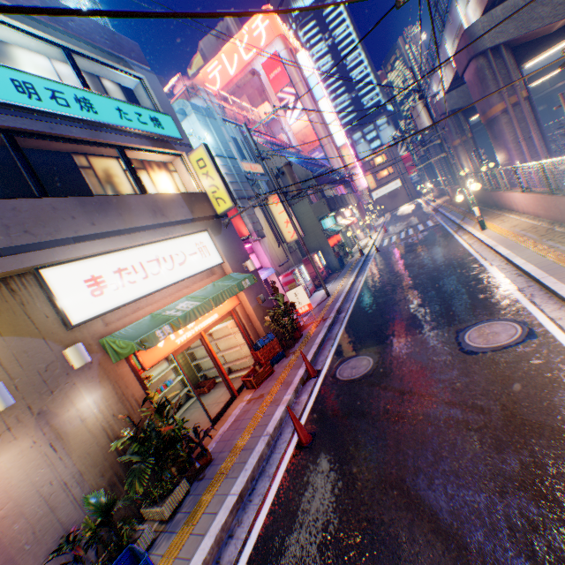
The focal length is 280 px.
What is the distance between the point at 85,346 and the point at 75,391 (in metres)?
0.88

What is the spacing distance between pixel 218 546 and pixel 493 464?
4.20 m

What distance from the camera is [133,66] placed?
10047 millimetres

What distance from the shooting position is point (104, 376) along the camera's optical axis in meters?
5.96

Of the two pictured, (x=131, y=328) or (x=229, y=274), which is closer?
(x=131, y=328)

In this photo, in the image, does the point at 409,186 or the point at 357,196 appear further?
the point at 409,186

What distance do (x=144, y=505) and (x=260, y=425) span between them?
2.70 meters

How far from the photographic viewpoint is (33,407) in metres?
4.87

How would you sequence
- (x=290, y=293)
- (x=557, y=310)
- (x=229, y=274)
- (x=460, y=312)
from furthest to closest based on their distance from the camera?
1. (x=290, y=293)
2. (x=229, y=274)
3. (x=460, y=312)
4. (x=557, y=310)

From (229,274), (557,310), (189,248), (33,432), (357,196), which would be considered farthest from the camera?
(357,196)

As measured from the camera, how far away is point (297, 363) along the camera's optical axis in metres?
9.14

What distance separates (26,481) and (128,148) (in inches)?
328

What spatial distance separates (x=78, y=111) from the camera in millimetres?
7359

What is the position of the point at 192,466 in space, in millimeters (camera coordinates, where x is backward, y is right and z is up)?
(-6047, -1937, -3940)

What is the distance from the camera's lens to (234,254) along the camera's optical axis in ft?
35.9

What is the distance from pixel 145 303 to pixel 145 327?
4.10 ft

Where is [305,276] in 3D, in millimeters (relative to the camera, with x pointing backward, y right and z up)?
(-18547, 1536, 377)

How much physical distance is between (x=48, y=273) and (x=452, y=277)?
11758mm

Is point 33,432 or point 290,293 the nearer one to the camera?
point 33,432

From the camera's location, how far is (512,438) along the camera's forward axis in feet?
12.8

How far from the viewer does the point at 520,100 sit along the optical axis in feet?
48.4

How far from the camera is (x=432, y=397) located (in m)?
5.29

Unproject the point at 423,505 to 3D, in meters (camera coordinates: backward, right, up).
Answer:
(-3.63, 1.81, -2.87)
